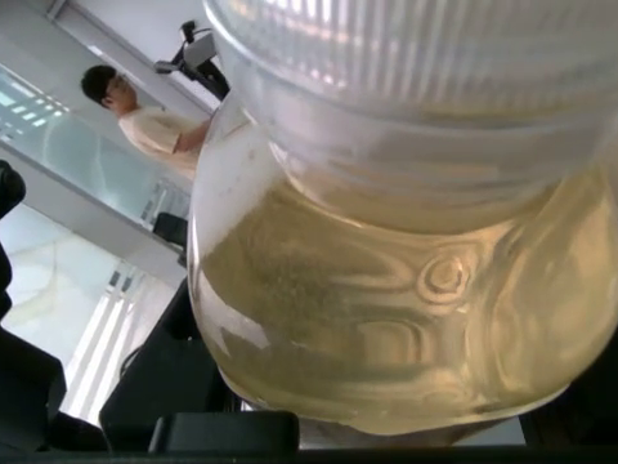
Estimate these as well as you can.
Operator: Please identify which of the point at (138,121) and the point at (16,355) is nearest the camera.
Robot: Comparing the point at (138,121) with the point at (16,355), the nearer to the camera is the point at (16,355).
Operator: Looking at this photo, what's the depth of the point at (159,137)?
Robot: The picture puts the point at (159,137) at a depth of 237cm.
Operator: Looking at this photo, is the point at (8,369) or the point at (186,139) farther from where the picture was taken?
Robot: Between the point at (8,369) and the point at (186,139), the object deeper in the scene is the point at (186,139).
